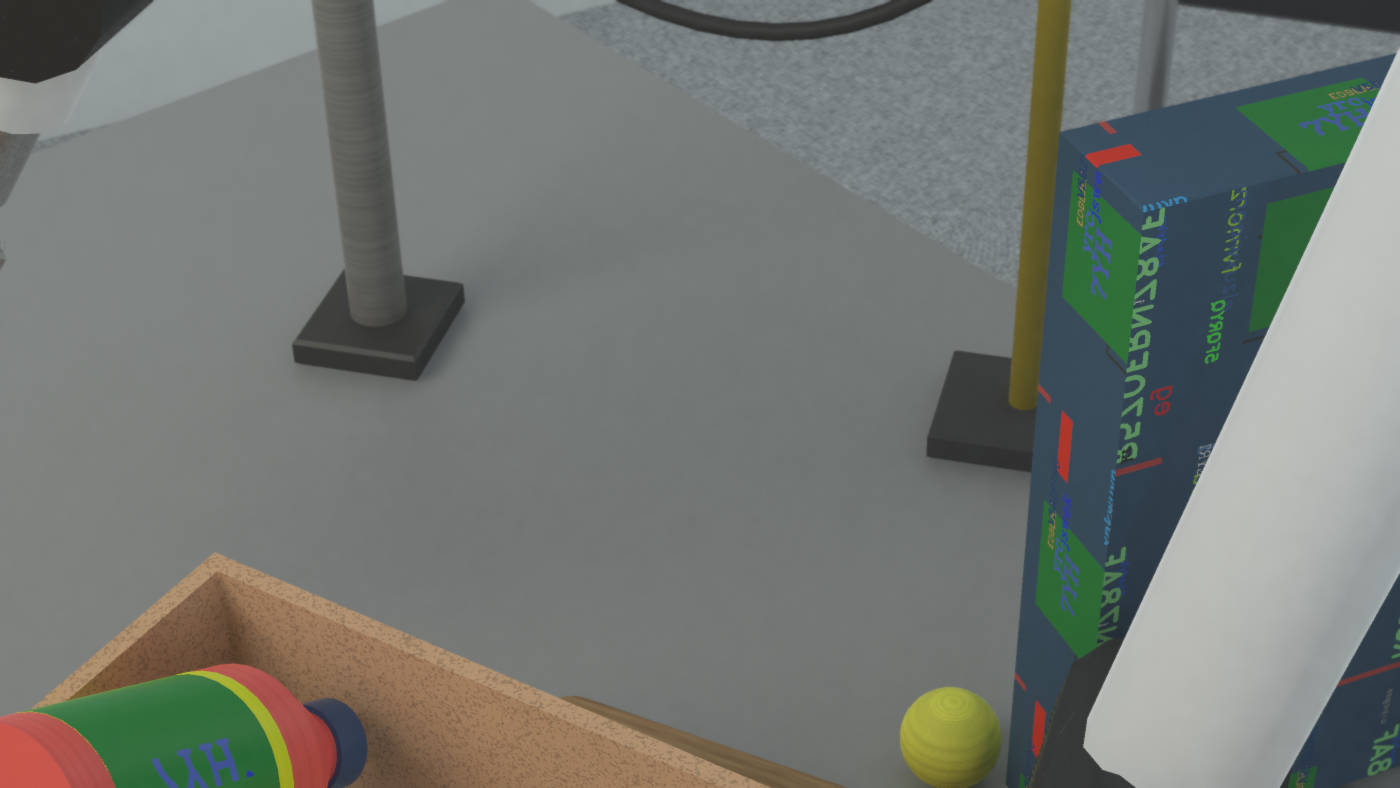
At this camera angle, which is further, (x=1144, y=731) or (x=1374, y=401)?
(x=1144, y=731)

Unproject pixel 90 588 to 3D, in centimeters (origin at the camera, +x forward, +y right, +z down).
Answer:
(105.7, -26.7, 8.5)

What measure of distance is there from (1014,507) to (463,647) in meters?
0.259

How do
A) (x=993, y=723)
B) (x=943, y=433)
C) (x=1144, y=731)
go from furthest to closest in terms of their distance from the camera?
(x=943, y=433) → (x=993, y=723) → (x=1144, y=731)

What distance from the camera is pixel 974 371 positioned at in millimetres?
1150

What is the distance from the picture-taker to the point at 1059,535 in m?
0.846

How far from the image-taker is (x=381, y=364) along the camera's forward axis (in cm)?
117.4

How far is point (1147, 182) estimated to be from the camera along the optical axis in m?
0.746

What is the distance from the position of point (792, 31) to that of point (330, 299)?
0.301m

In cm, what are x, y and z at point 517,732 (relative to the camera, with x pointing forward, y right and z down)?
(75.7, -5.7, 10.6)

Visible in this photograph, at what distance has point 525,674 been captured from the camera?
1008mm

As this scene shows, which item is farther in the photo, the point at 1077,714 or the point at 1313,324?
the point at 1077,714

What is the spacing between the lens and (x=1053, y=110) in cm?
103.0

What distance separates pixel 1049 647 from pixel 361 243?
43.8 centimetres

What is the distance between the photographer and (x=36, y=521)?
109.5 cm

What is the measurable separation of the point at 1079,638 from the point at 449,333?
458 millimetres

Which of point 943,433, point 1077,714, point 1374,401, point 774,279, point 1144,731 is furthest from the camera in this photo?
point 774,279

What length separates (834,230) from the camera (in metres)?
1.280

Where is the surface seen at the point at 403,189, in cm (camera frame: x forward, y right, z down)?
(132.1, -16.3, -11.2)

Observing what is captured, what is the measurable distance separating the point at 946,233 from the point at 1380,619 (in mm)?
2085

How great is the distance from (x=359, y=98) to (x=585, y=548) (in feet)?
0.771

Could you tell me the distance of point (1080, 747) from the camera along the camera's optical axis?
77.3 centimetres

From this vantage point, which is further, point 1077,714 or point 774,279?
point 774,279
